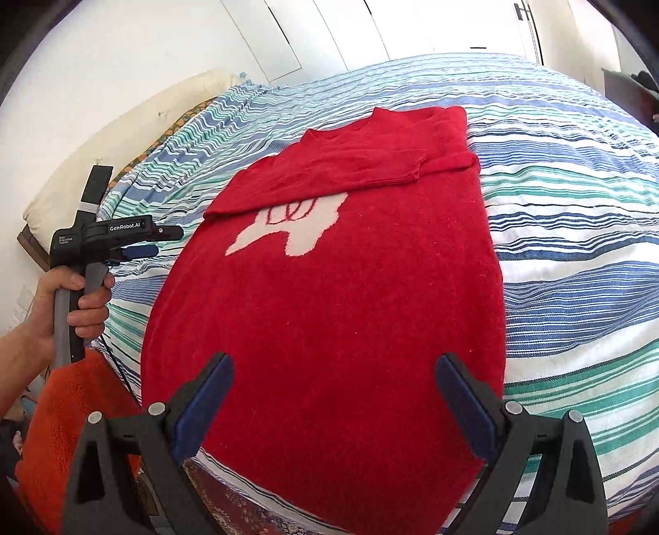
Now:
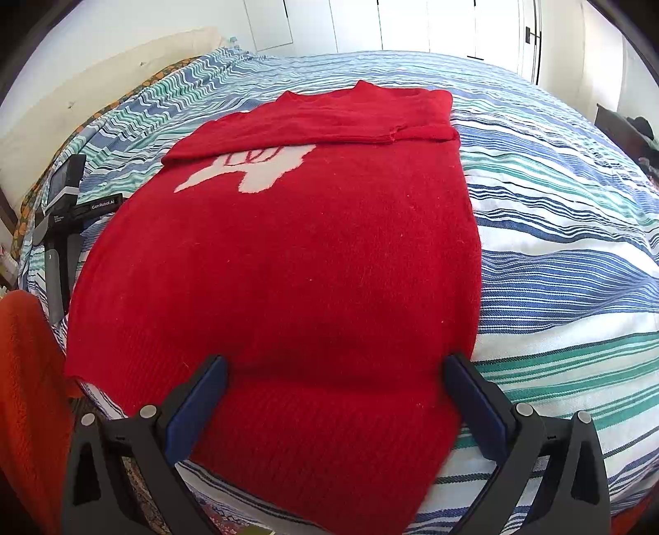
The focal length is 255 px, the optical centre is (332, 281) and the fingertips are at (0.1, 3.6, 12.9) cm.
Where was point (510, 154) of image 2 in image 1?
[527, 167]
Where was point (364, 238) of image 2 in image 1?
[397, 292]
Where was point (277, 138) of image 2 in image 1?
[310, 190]
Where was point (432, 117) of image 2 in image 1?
[450, 144]
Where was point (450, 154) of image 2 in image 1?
[470, 185]
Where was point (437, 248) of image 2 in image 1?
[462, 291]
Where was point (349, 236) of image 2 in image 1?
[384, 292]
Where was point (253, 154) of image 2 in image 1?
[291, 208]
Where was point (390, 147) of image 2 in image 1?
[415, 186]
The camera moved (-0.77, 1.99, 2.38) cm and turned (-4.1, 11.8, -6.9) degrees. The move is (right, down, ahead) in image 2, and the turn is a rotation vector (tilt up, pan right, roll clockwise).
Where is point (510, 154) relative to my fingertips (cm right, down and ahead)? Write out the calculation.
Match in image 1: (527, 167)
Lens distortion: too large to triangulate
Depth by eye ~ 17.9 cm
Right of the camera ~ 17.3 cm
Down from the camera ~ -12.5 cm
Offset = (right, down, depth) - fingertips = (17.3, -12.5, 17.9) - (0.1, 3.6, 12.9) = (17.2, -16.1, 5.0) cm
Between the fingers? no
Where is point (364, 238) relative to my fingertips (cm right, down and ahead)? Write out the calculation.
Match in image 1: (397, 292)
Lens distortion: small
Without the rotation = (397, 292) rotated by (4.1, -11.8, 6.9) degrees = (343, 278)
Parallax in y = 278 - 238 = 40 px
Pixels from centre = 278 - 281 = -3 px
Depth = (focal length * move down - pixels from centre * move ahead) / parallax = (255 * 1.99 - (-3) * 2.38) / 40 = (507.45 - (-7.14)) / 40 = 514.59 / 40 = 12.9 cm
Right of the camera = (x - centre x) * depth / focal length = (364 - 332) * 12.9 / 255 = 1.6 cm
Down from the camera = (y - centre y) * depth / focal length = (238 - 281) * 12.9 / 255 = -2.2 cm
Offset = (right, down, depth) - fingertips = (1.6, -2.2, 12.9) - (0.1, 3.6, 12.9) = (1.5, -5.8, 0.0) cm
Between the fingers? no
